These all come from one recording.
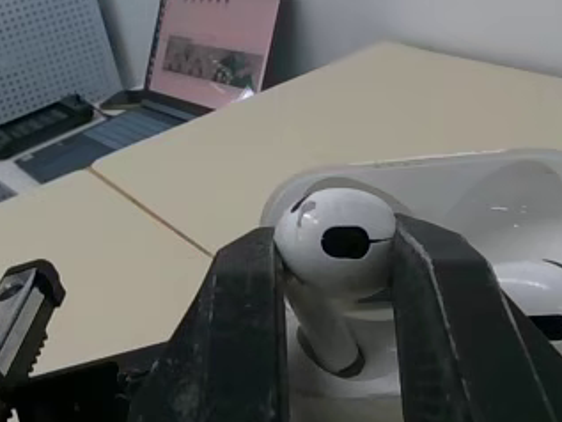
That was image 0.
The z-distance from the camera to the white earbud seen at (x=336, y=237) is 93 mm.
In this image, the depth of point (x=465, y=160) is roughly 114 mm.
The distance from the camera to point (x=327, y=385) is 102 mm.
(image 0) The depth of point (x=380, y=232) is 93 mm.
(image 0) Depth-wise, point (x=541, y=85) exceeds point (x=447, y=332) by 585 mm.
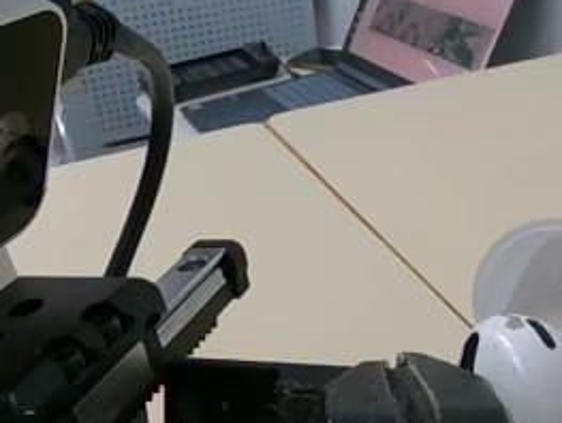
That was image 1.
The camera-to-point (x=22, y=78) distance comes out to 130 mm.
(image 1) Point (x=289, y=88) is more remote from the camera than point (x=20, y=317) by 929 mm.
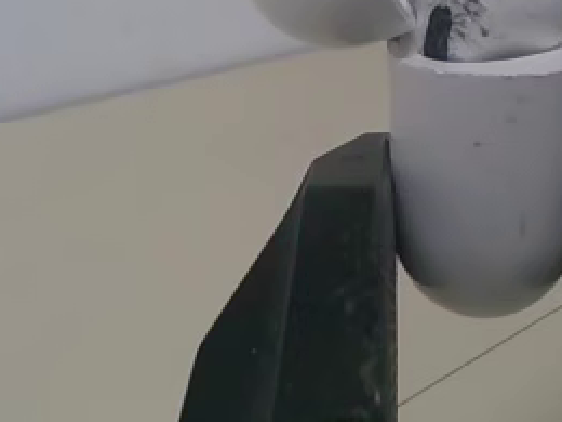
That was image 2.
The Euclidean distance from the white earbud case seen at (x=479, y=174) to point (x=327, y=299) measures 21 mm.
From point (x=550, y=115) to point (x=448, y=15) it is 13 mm.
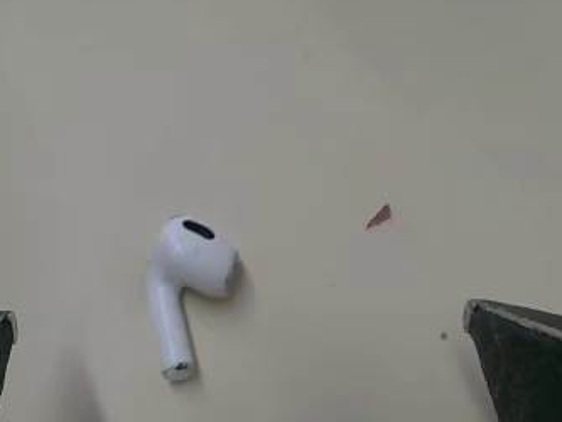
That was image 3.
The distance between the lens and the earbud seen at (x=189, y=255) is 130 mm.
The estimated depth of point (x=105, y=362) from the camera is 122 mm.
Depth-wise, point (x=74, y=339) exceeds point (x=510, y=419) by 32 mm.
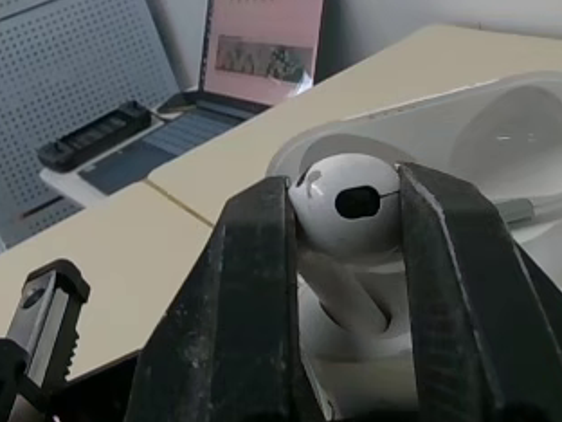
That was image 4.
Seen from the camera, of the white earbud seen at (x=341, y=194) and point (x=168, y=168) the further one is point (x=168, y=168).
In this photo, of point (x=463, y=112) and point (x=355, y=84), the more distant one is point (x=355, y=84).
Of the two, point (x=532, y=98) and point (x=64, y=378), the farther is point (x=64, y=378).
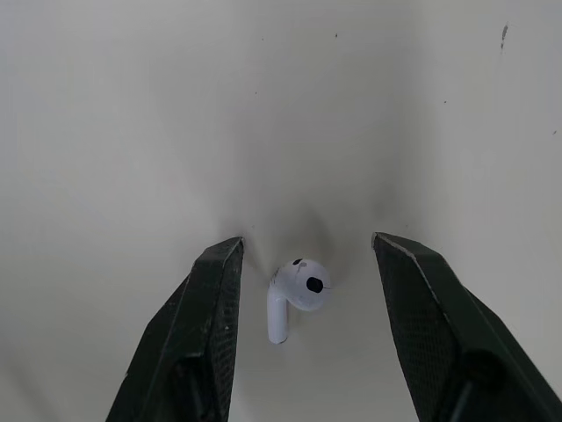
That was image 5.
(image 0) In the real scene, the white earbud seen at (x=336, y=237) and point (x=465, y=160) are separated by 34 mm, point to point.
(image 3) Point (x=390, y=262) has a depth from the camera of 133 mm.
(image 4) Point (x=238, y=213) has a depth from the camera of 83 mm.
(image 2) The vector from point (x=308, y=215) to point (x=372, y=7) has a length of 21 mm.
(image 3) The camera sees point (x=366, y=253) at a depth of 134 mm.
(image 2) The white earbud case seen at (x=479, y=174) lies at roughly 79 mm from the camera.
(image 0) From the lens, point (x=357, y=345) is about 100 mm away.
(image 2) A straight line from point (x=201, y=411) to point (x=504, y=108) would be 37 mm long.
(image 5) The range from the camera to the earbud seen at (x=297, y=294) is 95 mm.
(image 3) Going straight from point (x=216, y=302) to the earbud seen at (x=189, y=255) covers 11 mm.
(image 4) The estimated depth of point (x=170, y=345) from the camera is 68 mm.
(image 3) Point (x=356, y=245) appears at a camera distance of 135 mm.
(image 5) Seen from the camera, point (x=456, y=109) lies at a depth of 98 mm.
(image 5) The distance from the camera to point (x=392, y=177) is 101 mm.
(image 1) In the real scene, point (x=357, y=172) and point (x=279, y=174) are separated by 57 mm, point to point.
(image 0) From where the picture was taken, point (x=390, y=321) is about 97 mm away.
